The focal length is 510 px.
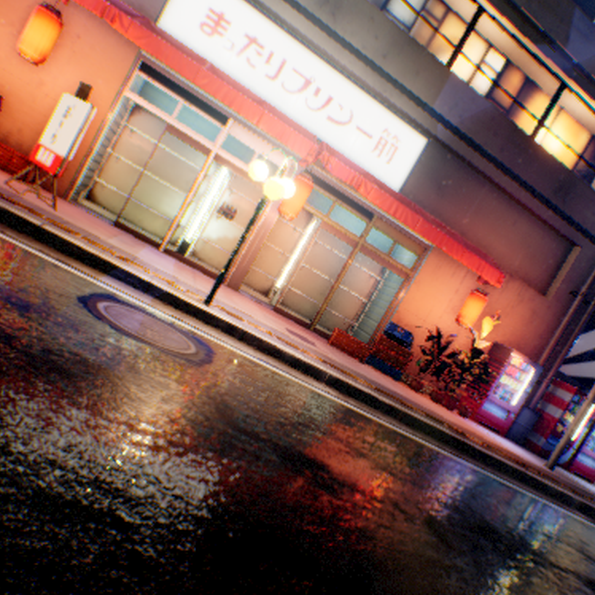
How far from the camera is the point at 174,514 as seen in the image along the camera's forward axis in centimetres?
227

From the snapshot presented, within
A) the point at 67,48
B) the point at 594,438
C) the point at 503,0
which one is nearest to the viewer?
the point at 67,48

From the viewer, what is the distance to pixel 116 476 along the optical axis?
92.2 inches

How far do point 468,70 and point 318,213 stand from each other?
544 centimetres

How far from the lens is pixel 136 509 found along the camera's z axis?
216 centimetres

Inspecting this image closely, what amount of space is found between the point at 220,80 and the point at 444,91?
5.19 meters

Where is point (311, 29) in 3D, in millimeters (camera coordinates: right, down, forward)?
(323, -5512, 11021)

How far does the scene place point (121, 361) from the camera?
3873mm

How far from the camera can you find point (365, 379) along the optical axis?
8.84 m

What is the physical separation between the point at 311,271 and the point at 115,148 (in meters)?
5.48

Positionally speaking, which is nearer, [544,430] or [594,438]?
[544,430]

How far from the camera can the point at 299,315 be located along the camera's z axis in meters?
13.4

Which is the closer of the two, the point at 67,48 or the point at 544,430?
the point at 67,48

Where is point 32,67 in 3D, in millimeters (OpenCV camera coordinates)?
(-4862, -4201, 10153)

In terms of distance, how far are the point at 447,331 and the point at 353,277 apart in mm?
2961

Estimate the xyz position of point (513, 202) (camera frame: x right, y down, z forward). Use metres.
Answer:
(5.55, -2.39, 12.90)

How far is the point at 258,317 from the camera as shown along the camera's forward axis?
363 inches

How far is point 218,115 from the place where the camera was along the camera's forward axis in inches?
436

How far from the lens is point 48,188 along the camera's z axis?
10.5m

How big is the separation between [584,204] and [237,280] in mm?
9179

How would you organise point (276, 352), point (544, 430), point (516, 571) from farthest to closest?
point (544, 430), point (276, 352), point (516, 571)

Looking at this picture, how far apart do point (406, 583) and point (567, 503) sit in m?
7.69
